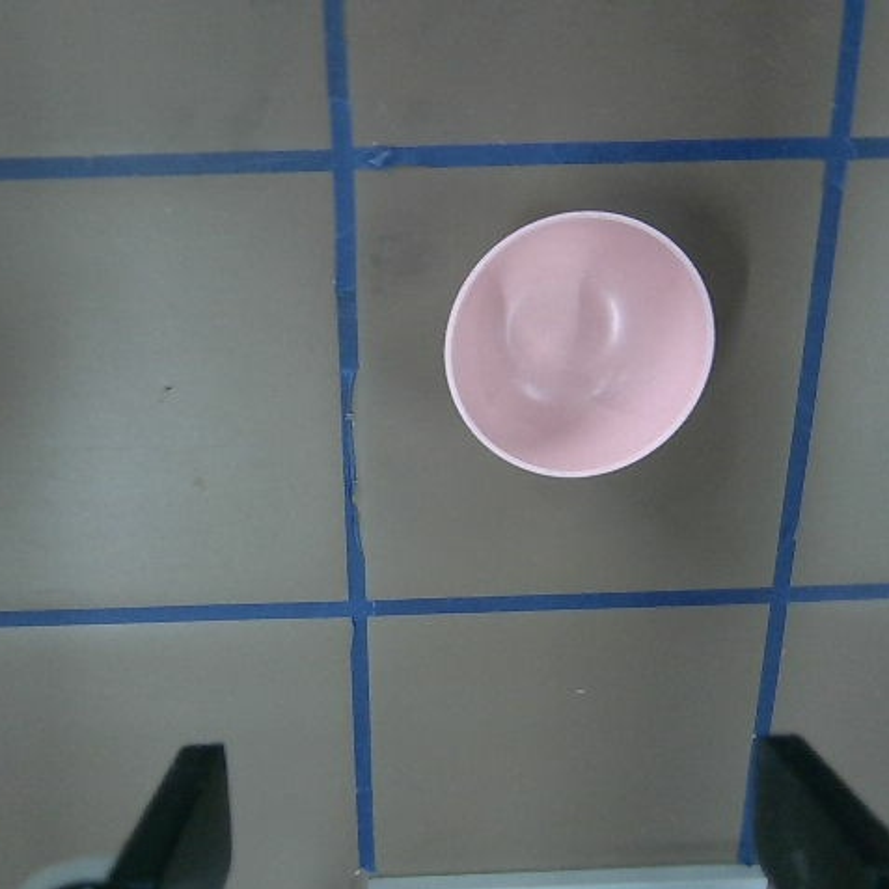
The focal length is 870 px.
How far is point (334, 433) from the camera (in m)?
0.448
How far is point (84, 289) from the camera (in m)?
0.421
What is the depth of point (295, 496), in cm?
45.8
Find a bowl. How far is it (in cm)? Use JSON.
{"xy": [580, 330], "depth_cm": 43.1}
